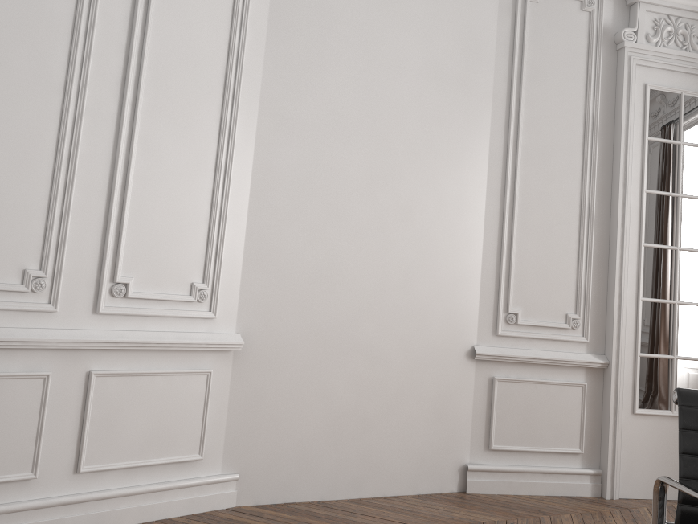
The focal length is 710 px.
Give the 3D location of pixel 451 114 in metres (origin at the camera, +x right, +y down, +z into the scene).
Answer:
(0.60, -0.86, 4.10)

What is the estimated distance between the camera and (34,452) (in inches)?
112

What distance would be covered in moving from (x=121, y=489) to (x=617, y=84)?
3.62 meters

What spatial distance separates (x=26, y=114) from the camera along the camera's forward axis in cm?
276

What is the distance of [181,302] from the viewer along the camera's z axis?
10.8ft

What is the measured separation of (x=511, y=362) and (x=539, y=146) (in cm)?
130

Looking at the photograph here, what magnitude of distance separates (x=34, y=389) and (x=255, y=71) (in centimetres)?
178

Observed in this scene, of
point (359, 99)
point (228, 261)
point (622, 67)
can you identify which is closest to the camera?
point (228, 261)

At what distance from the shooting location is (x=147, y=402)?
3176 millimetres

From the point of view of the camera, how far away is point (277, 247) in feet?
11.8

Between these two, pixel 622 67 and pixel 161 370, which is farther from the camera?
pixel 622 67

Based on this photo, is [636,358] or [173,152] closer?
[173,152]

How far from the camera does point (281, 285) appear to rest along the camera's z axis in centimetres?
361

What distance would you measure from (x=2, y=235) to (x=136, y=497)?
1.26 meters

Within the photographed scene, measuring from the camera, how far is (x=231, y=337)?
3.44 meters

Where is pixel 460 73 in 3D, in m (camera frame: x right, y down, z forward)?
(0.66, -1.11, 4.13)

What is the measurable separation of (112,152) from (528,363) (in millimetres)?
2639

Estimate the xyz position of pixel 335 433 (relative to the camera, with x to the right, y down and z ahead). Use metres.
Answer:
(-0.07, 0.88, 3.76)

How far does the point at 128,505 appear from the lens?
313 centimetres

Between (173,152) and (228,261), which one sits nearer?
(173,152)

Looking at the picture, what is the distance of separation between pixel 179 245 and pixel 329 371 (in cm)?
105

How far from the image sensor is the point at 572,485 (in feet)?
14.0

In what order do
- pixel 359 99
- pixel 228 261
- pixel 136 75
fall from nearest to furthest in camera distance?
pixel 136 75 < pixel 228 261 < pixel 359 99
